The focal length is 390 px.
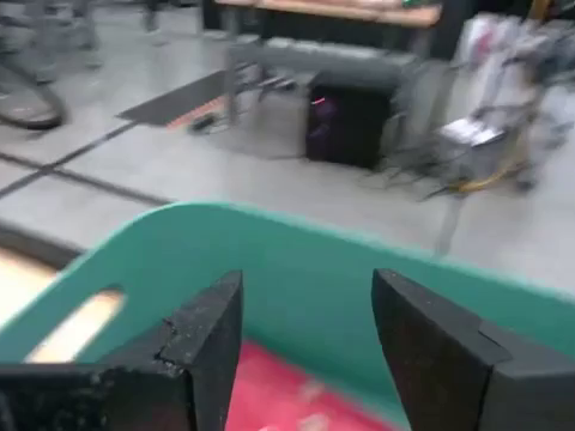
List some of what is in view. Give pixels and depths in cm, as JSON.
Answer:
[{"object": "red bag", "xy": [279, 395], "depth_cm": 24.3}]

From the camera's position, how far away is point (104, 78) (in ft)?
10.290

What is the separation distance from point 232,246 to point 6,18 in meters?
4.069

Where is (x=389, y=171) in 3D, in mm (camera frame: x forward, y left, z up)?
(2259, -583, 250)

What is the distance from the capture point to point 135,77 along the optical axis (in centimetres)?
322.1

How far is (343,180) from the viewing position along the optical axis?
6.976 ft

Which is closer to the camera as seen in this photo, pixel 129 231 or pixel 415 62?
pixel 129 231

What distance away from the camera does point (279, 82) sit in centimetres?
263.6

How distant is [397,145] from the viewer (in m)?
2.349

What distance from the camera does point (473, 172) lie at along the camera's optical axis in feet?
7.319

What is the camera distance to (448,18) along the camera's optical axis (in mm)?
2110

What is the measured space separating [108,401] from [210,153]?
2265 millimetres

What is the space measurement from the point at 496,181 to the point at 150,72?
282.3 centimetres

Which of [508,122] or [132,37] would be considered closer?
[508,122]

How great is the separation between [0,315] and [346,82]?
6.567 ft

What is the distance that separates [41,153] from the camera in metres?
2.025

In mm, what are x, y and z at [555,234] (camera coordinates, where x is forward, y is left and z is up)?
(1915, -1282, -90)

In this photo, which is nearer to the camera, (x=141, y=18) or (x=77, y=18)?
(x=77, y=18)
